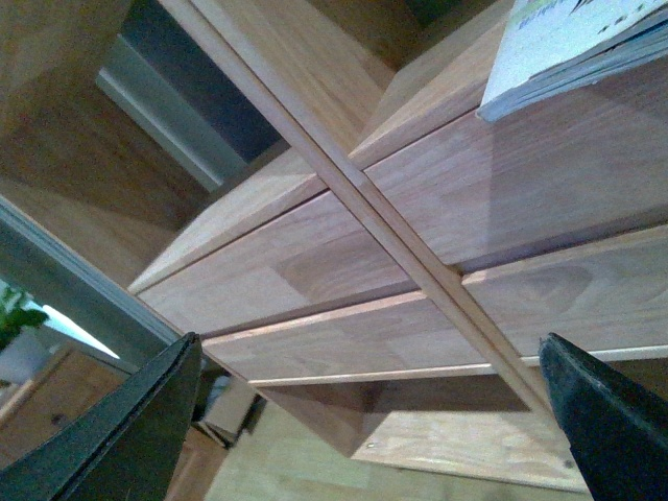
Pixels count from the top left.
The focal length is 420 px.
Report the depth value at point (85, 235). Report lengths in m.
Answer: It's about 0.771 meters away.
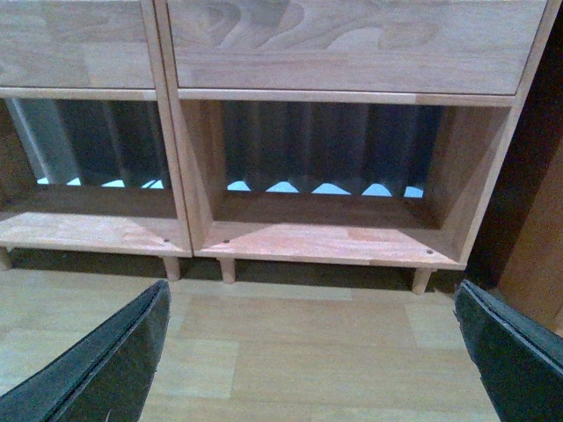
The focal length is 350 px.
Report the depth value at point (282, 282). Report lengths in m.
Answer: It's about 0.853 meters away.
